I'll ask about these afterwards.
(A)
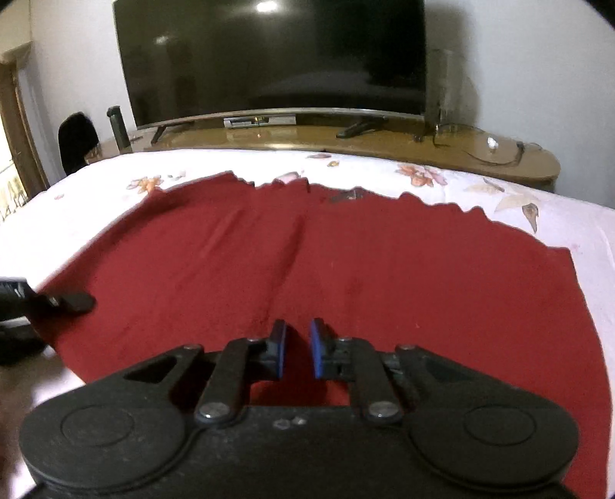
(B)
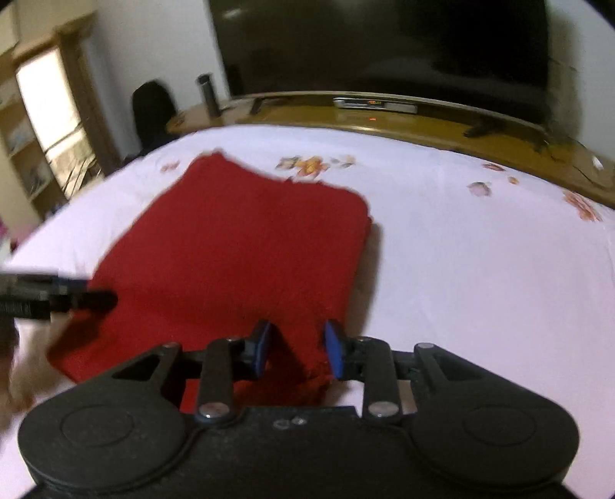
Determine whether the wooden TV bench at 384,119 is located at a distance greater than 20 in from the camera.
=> Yes.
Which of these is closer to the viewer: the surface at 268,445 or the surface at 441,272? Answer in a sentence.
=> Pretty sure it's the surface at 268,445.
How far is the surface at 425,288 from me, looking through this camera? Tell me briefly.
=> 6.4 in or so.
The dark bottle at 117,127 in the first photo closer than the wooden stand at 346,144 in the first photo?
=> No.
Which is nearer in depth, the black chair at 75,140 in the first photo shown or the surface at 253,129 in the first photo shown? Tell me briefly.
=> The surface at 253,129 in the first photo shown.
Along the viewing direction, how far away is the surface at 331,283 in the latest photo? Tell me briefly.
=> Roughly 6.1 in.
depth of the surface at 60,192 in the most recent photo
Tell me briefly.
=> Close to 84.8 in.
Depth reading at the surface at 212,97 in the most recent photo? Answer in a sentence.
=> The camera is 42.0 in from the surface at 212,97 in the most recent photo.
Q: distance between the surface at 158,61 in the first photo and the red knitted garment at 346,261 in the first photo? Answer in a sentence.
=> The distance is about 45.9 in.
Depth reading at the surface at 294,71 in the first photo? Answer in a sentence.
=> The camera is 28.4 in from the surface at 294,71 in the first photo.
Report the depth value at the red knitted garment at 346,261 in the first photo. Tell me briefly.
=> Estimated at 7.7 in.
